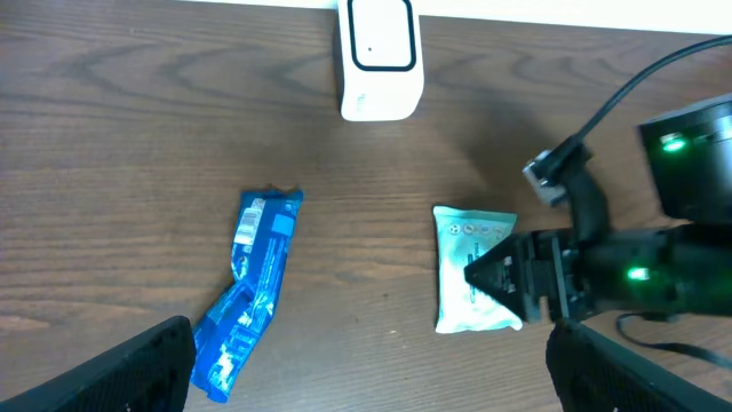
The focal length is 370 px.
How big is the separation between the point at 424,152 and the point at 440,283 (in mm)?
154

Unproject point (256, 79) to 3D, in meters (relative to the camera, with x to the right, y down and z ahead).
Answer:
(-0.128, -0.145, 0.421)

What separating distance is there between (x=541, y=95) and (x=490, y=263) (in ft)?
1.072

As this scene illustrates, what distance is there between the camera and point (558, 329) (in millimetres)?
92

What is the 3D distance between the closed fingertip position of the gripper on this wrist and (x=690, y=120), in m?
0.206

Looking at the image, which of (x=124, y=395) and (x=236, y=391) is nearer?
(x=124, y=395)

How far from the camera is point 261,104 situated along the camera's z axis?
1.354 ft

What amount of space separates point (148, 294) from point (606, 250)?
1.213 feet

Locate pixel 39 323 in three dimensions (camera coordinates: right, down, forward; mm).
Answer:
(-271, 96, 302)

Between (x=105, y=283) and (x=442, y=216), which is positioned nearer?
(x=105, y=283)

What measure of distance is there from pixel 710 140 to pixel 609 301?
11.6 cm

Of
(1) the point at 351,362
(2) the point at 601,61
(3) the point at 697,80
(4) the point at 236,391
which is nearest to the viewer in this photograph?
(4) the point at 236,391

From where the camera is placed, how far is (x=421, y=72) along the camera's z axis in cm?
39.9

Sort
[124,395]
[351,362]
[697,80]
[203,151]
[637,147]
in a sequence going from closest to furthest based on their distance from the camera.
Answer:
[124,395] < [351,362] < [203,151] < [637,147] < [697,80]

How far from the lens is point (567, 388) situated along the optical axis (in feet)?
0.283

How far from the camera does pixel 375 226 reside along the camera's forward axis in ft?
1.307

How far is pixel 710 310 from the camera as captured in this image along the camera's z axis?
20.9 cm

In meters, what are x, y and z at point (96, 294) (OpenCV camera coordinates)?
(-0.236, 0.076, 0.318)

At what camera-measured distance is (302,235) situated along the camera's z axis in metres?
0.377

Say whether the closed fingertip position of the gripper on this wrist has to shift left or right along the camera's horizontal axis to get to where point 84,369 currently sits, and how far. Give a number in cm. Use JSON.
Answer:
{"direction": "left", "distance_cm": 5.0}

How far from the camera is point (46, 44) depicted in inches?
14.85

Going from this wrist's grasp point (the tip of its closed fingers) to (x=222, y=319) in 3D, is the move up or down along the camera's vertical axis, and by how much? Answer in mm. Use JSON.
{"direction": "down", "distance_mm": 59}

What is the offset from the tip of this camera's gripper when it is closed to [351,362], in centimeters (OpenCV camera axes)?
(-1.6, 11.3, 25.4)

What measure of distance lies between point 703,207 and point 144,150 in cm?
44.0

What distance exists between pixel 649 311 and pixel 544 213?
0.227 m

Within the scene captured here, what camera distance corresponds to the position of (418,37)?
15.64 inches

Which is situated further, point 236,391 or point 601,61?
point 601,61
